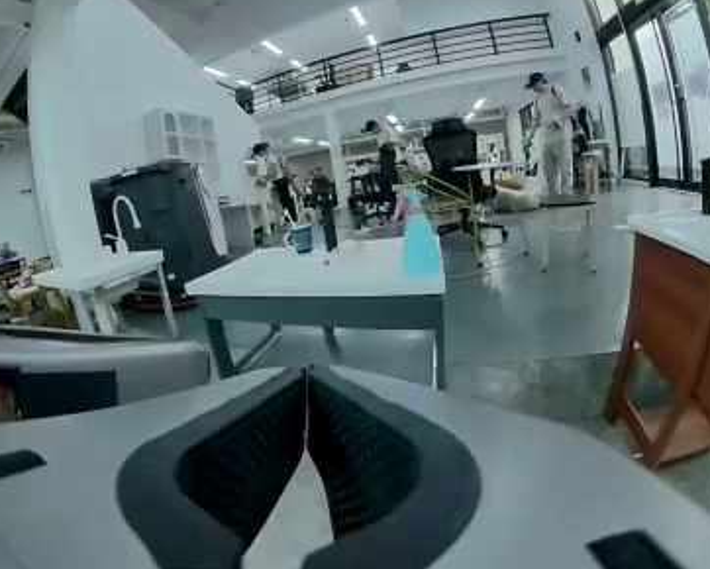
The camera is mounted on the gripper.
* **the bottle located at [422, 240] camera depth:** 63 cm
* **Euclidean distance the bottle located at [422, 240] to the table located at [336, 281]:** 21 cm
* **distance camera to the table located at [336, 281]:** 69 cm
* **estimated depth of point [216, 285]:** 76 cm
